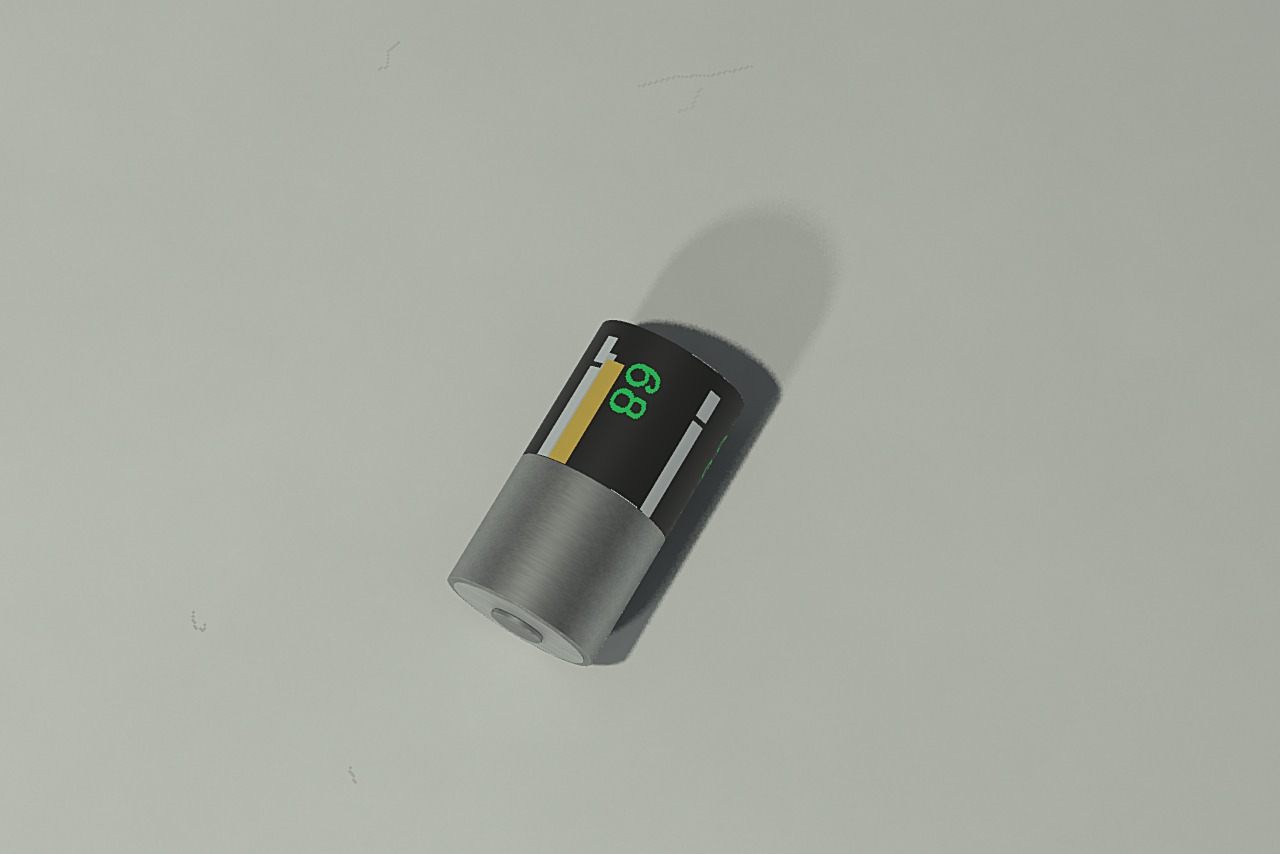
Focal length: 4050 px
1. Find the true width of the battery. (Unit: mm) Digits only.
32
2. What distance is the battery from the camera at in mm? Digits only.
785
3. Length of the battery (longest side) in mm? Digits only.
65
